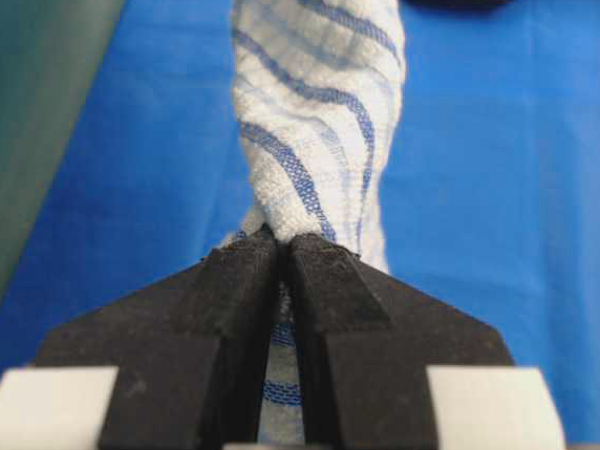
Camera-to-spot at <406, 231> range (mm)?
From where the picture was taken, the spot at <406, 231> is about 566 mm away.
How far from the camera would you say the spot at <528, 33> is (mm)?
The spot at <528, 33> appears at a camera distance of 629 mm.
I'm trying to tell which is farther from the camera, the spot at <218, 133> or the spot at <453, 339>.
From the camera's viewpoint, the farther of the spot at <218, 133> and the spot at <453, 339> is the spot at <218, 133>.
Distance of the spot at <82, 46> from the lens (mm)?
The estimated depth of the spot at <82, 46> from the camera is 636 mm.
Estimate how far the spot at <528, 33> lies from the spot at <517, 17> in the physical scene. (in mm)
The distance from the spot at <517, 17> to the spot at <528, 33> is 20 mm.
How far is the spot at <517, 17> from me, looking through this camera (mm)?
The distance from the camera to the spot at <517, 17> is 637 mm.
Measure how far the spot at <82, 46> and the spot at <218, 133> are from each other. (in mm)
Between the spot at <82, 46> and the spot at <218, 133>, the distance is 163 mm.
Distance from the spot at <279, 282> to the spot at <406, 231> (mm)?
The real-world distance between the spot at <406, 231> and the spot at <279, 282> is approximately 420 mm.
